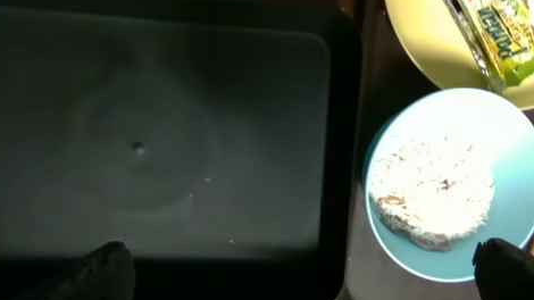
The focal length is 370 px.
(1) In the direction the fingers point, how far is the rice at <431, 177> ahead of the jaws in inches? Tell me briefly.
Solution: The rice at <431, 177>: 6.1 inches.
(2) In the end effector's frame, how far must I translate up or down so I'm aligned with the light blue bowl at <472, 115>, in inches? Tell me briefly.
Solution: Shift 1.2 inches down.
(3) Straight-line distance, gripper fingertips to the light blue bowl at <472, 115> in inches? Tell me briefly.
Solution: About 7.9 inches.
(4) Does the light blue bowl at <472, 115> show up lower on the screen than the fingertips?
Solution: No.
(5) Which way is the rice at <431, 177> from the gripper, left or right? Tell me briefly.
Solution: From what I can see, right.
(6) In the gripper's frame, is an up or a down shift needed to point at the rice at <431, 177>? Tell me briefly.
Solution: You'd move down.
